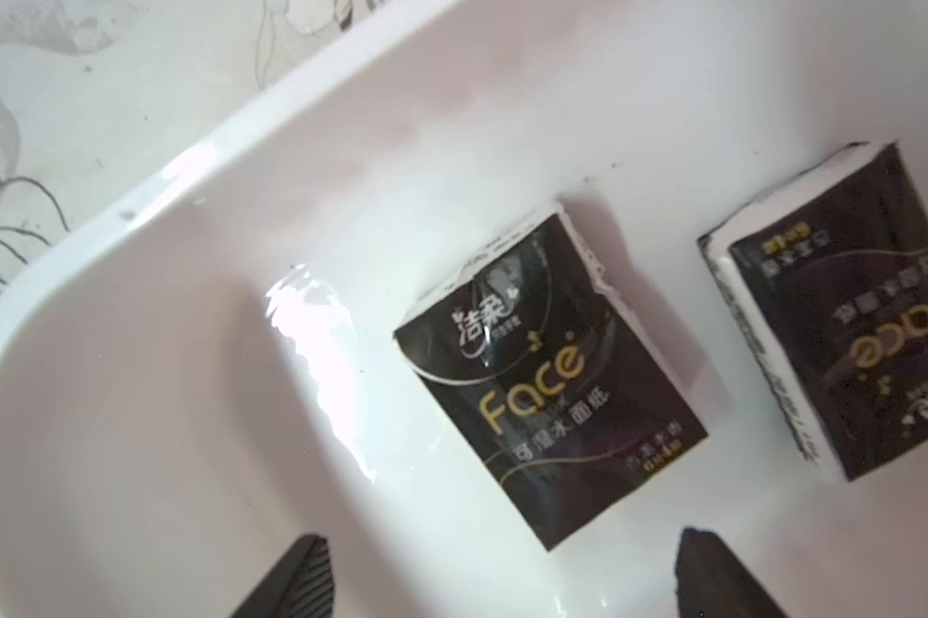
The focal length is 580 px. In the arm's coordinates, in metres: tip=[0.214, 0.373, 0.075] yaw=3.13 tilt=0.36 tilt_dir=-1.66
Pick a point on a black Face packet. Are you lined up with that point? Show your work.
Black Face packet: at (523, 344)
Going straight down, the gripper lands at: (506, 454)
Gap right in the picture ~ 0.004 m
Gap up in the picture ~ 0.025 m
Picture right, in the arm's axes = (cos(yaw), sin(yaw)) = (cos(3.13), sin(3.13)) = (-1.000, 0.012)
Picture up, in the arm's axes = (-sin(yaw), cos(yaw)) = (-0.012, -1.000)
Move = gap right * picture right + gap up * picture up = 0.004 * (-1.000, 0.012) + 0.025 * (-0.012, -1.000) = (-0.004, -0.025) m
Target = tip + move = (0.214, 0.373) + (-0.004, -0.025) = (0.210, 0.348) m
Length of the move = sqrt((-0.004)**2 + (-0.025)**2) = 0.025 m
Lined up (within 0.02 m)? 0.025 >= 0.02, so no
